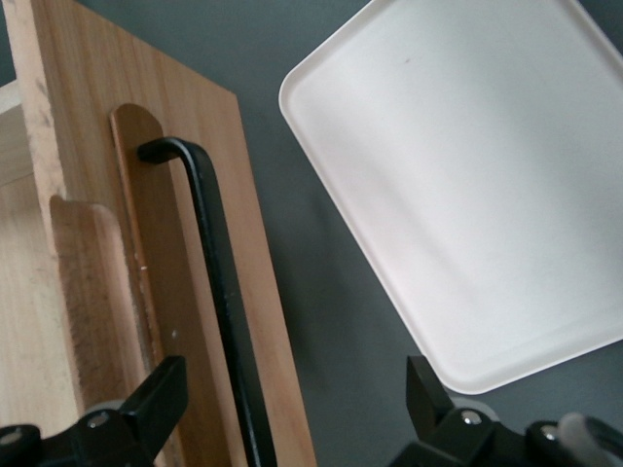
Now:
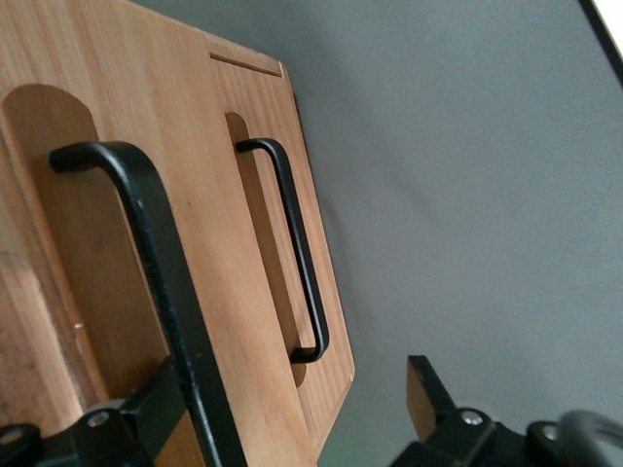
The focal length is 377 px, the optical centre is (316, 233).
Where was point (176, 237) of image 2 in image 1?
moved
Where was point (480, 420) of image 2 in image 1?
on the gripper
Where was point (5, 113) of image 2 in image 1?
moved
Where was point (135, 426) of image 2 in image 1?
on the gripper
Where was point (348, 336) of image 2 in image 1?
hidden
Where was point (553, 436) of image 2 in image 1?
on the gripper
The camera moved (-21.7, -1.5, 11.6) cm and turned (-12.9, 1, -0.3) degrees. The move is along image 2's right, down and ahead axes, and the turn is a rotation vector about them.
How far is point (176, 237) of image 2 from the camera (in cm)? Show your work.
In image 1: it moved, so can't triangulate
Depth by eye ≈ 12.1 cm
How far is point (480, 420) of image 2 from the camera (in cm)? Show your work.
In image 1: it moves with the camera, so can't triangulate
Depth by eye ≈ 9.3 cm
